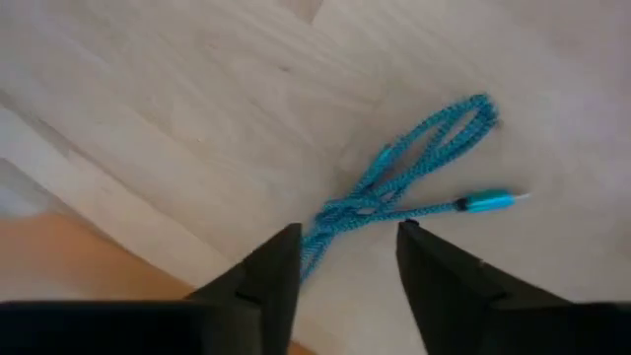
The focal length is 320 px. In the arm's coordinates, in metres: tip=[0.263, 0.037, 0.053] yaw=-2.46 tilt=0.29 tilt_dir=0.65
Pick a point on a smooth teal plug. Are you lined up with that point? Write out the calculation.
Smooth teal plug: pixel (489, 200)
Where the gripper would land: (368, 183)
Offset right in the picture ~ 0.053 m
Offset up in the picture ~ -0.001 m
Picture right, in the arm's axes = (cos(yaw), sin(yaw)) = (cos(-2.46), sin(-2.46)) = (-0.777, -0.630)
Picture up, in the arm's axes = (-sin(yaw), cos(yaw)) = (0.630, -0.777)
Move = offset right * picture right + offset up * picture up = 0.053 * (-0.777, -0.630) + (-0.001) * (0.630, -0.777) = (-0.042, -0.033) m
Goal = tip + move = (0.263, 0.037) + (-0.042, -0.033) = (0.221, 0.004) m
Length of the move = sqrt((-0.042)**2 + (-0.033)**2) = 0.053 m
Lined up (within 0.02 m)? 0.053 >= 0.02, so no
